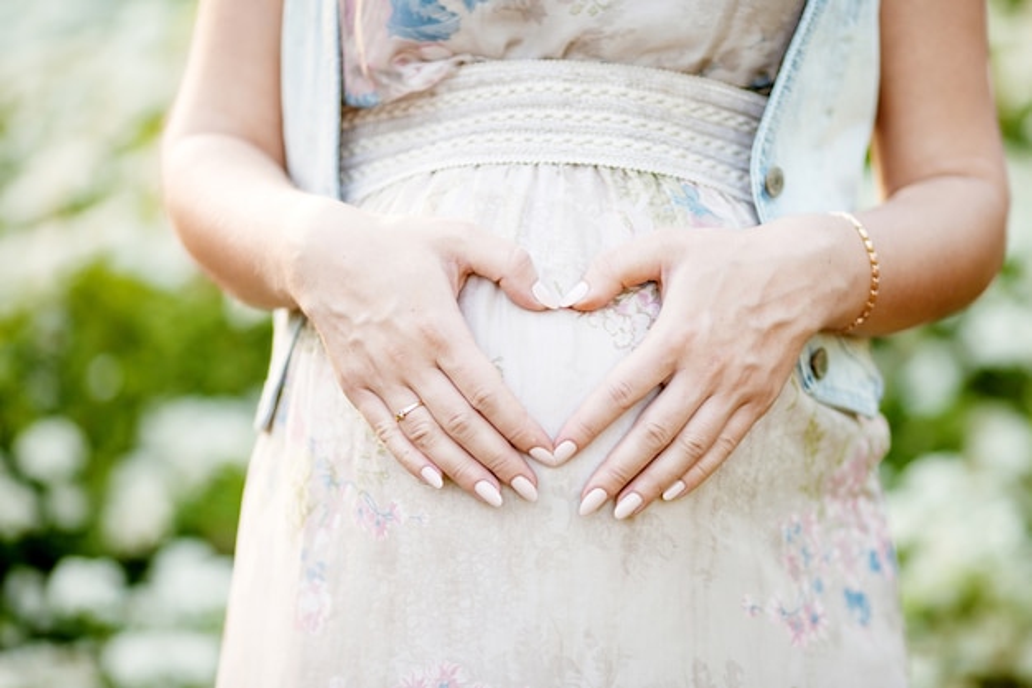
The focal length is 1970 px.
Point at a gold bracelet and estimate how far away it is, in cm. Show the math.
Position in the image: (872, 271)
Opposite edges: (851, 213), (866, 319)
Apparent size = √((866 − 851)² + (319 − 213)²) = 107 px
True size ≈ 5.7 cm
Distance = focal length × true size / apparent size = 1970 × 5.7 / 107 = 104.9 cm
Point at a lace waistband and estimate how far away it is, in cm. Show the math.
Position in the image: (556, 126)
Opposite edges: (342, 132), (757, 119)
Apparent size = √((757 − 342)² + (132 − 119)²) = 415 px
True size ≈ 22.5 cm
Distance = focal length × true size / apparent size = 1970 × 22.5 / 415 = 106.8 cm
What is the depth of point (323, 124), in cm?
110.2
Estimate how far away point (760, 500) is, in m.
1.030
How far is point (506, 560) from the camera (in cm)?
98.3
